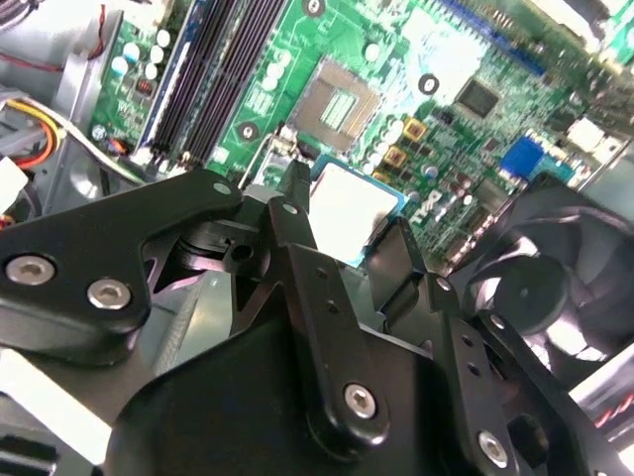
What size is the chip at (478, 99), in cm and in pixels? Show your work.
True size ≈ 2.2 cm
Endpoints: (462, 89), (492, 109)
Size in pixels = sqrt((492 - 462)^2 + (109 - 89)^2) = 36 px
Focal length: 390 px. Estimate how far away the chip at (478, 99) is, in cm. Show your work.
Distance from the camera = focal length * true size / size in pixels = 390 * 2.2 / 36 = 23.8 cm
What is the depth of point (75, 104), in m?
0.222
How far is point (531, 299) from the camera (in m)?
0.166
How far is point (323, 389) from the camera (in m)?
0.062
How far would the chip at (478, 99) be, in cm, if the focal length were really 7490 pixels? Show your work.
Distance from the camera = focal length * true size / size in pixels = 7490 * 2.2 / 36 = 457.7 cm
